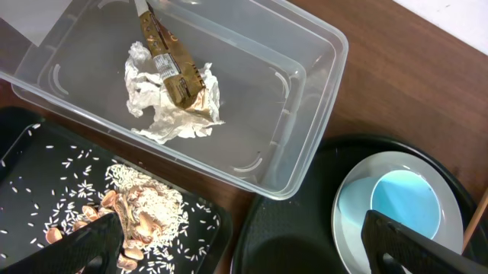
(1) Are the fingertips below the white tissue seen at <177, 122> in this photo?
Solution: Yes
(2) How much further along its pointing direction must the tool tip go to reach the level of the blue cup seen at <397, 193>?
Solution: 15.5 centimetres
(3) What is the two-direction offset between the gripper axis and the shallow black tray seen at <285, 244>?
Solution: Right by 5.1 centimetres, then down by 18.4 centimetres
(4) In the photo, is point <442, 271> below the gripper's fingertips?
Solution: Yes
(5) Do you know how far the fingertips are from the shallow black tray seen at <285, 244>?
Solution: 24.1 centimetres
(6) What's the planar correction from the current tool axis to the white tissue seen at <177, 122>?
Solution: Left by 7.1 centimetres, then down by 3.0 centimetres
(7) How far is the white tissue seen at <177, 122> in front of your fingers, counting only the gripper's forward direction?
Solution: 17.2 centimetres
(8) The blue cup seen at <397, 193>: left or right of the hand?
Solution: Right
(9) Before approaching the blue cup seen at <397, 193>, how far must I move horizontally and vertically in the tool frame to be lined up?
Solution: Right by 17.6 centimetres, then down by 11.0 centimetres
